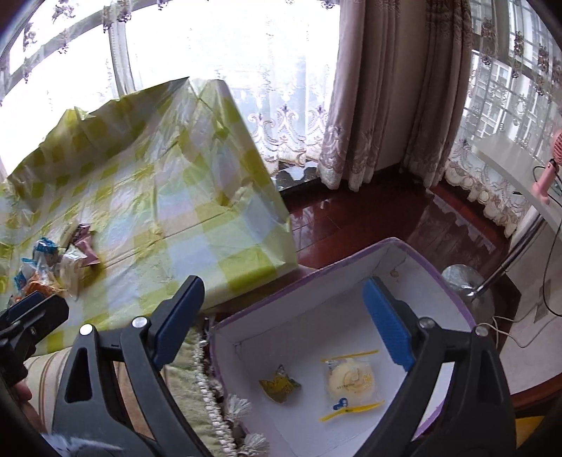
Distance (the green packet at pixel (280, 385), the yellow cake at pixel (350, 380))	9.7cm
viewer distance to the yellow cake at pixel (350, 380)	22.8cm
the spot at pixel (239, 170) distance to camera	30.7cm
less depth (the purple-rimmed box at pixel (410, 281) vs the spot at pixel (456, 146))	the purple-rimmed box at pixel (410, 281)
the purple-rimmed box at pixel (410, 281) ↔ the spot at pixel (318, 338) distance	17.8cm
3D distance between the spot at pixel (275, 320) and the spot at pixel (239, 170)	22.9cm
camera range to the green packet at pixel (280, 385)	23.6cm
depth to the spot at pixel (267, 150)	107.5cm
